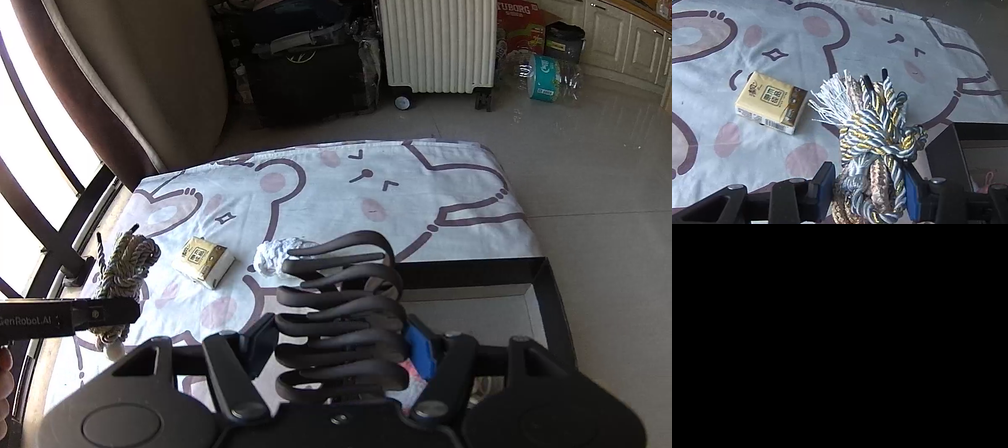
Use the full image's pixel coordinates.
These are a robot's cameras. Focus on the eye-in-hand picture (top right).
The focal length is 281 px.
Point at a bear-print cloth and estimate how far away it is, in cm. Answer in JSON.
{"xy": [680, 63], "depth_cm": 31.9}
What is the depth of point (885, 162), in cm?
13.5
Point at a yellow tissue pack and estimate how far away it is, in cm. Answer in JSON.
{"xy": [771, 105], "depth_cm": 30.2}
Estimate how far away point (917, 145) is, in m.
0.143
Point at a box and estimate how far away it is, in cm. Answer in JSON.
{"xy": [948, 149], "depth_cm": 32.0}
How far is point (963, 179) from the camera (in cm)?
28.7
